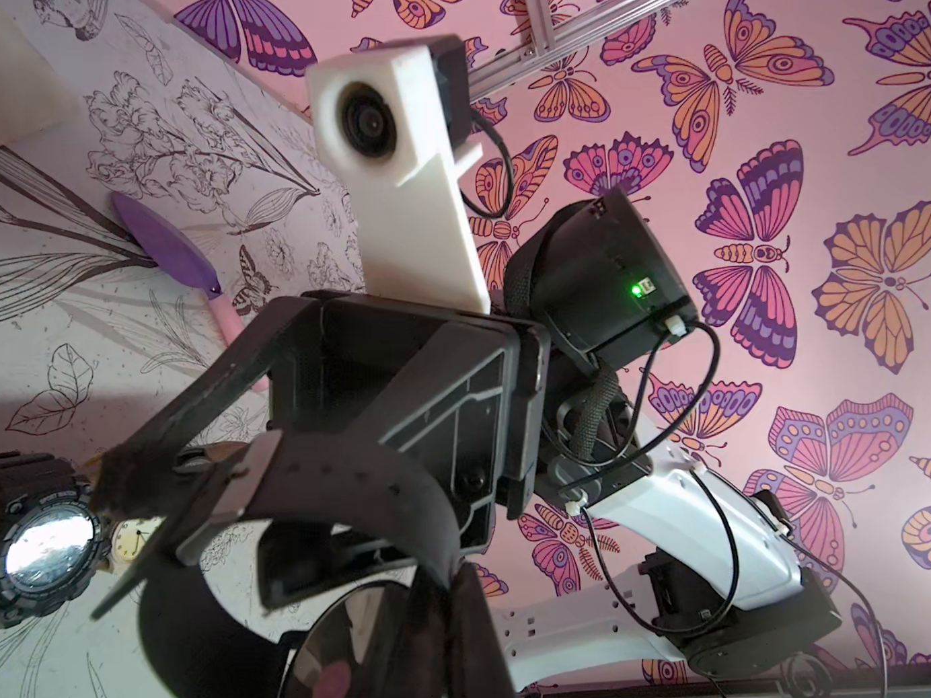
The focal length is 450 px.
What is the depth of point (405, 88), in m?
0.121
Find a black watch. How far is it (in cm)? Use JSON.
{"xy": [42, 542], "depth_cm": 20.2}
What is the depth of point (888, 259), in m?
0.642
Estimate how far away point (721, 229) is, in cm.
71.5
